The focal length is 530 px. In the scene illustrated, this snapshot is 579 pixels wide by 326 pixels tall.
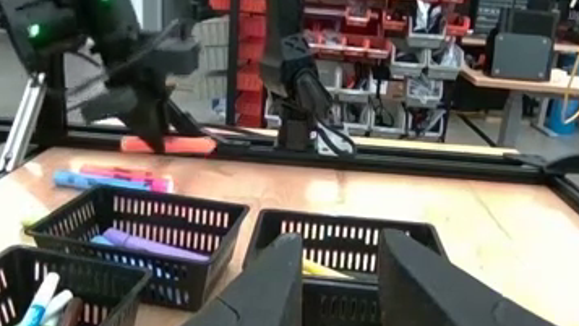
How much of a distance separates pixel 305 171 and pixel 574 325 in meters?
0.39

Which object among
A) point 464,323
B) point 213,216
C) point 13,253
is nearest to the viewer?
point 464,323

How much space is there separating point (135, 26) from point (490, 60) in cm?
181.7

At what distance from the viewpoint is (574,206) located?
0.67 meters

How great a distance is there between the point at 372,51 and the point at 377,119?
0.31 meters

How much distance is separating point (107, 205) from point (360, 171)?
1.229 feet

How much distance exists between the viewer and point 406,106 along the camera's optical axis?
2249 millimetres

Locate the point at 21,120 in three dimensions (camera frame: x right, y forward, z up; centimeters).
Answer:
(-35.1, 68.5, 5.5)

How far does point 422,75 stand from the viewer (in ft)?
7.17

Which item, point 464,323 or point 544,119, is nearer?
point 464,323

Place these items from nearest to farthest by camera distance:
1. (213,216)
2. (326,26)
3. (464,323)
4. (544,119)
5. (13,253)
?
(464,323)
(13,253)
(213,216)
(326,26)
(544,119)

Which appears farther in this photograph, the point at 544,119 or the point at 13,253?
the point at 544,119

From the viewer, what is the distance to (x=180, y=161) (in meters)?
0.74

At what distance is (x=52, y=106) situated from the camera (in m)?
0.74

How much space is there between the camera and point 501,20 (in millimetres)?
2076

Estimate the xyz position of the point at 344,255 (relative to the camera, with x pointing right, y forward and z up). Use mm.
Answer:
(49, 475, -83)

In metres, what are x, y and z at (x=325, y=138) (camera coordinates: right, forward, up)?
(0.051, 0.766, 0.035)

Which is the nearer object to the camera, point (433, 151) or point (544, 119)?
point (433, 151)

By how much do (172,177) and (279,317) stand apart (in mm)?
630

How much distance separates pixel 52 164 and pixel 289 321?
696mm

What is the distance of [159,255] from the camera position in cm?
38.3

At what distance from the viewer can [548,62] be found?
6.739 feet

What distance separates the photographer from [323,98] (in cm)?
72.8
